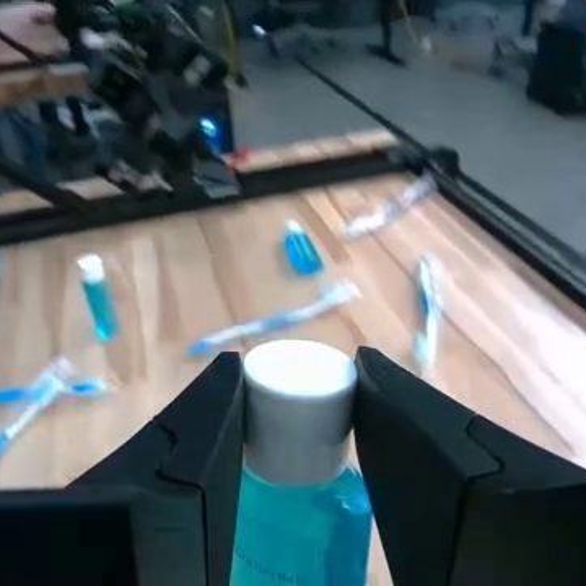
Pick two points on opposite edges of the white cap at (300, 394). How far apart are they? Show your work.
Real span: about 2.8 cm
Edges: (300, 341), (300, 484)
Span in pixels = 484 - 341 = 143 px
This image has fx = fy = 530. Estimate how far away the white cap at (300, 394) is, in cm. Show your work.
Distance from the camera = focal length * real span / span in pixels = 530 * 2.8 / 143 = 10.4 cm
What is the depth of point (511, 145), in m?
2.98
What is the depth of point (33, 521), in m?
0.03
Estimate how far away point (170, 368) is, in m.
0.53
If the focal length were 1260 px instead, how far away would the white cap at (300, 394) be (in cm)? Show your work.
Distance from the camera = focal length * real span / span in pixels = 1260 * 2.8 / 143 = 24.7 cm
